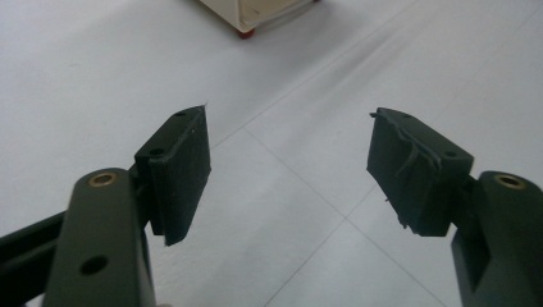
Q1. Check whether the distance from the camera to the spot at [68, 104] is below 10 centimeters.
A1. nope

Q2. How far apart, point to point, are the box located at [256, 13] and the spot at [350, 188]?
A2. about 164 millimeters

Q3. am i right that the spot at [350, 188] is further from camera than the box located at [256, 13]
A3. nope

